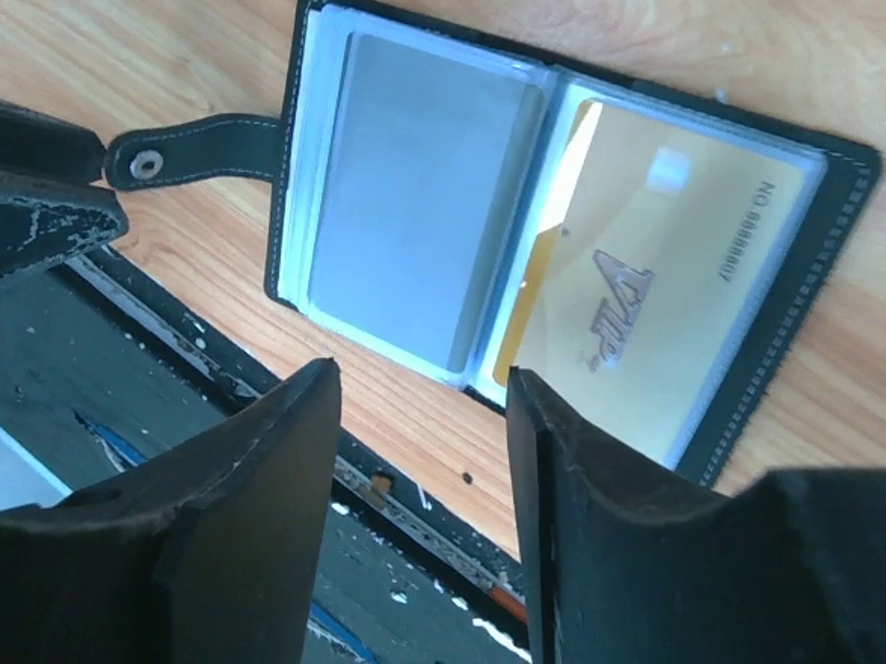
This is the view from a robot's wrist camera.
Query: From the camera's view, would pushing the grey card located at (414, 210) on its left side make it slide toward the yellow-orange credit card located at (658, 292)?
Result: yes
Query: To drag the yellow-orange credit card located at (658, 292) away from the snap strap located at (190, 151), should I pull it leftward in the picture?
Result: no
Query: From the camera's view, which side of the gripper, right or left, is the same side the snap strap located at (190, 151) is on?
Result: left
